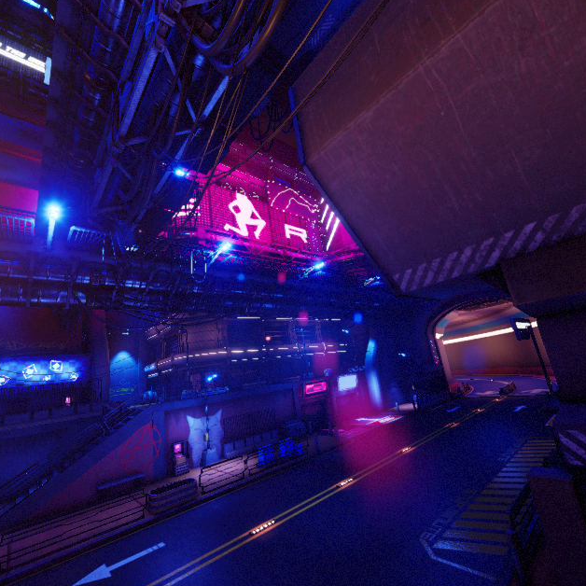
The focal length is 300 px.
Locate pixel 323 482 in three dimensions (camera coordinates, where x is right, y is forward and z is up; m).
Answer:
(1.57, 15.45, -9.87)

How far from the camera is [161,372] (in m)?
34.2

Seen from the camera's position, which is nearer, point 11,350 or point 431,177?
point 431,177

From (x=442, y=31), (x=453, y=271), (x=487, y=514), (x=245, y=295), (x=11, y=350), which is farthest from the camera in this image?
(x=11, y=350)

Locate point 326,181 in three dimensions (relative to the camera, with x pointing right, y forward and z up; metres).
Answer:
(0.90, 8.18, 3.04)

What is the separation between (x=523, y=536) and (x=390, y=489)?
17.9 ft

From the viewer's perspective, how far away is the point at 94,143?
15831 millimetres

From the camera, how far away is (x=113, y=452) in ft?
59.6

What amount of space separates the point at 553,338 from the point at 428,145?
5.28 m

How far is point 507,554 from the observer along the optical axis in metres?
8.32

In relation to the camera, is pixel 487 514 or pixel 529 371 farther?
pixel 529 371

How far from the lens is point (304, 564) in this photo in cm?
909

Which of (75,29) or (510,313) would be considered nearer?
(75,29)

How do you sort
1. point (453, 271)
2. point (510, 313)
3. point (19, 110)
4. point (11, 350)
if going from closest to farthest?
point (453, 271)
point (11, 350)
point (19, 110)
point (510, 313)

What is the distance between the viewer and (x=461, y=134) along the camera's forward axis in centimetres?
625

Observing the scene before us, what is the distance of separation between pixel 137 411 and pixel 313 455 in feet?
44.9

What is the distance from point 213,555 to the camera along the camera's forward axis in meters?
10.2

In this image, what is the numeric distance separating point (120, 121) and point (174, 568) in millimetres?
15184

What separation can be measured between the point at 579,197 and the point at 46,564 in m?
19.7

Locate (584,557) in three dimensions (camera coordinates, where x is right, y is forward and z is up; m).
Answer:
(5.52, 5.66, -5.02)

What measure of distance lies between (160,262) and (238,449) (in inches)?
614

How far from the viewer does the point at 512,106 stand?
565cm

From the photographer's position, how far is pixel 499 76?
5467 mm
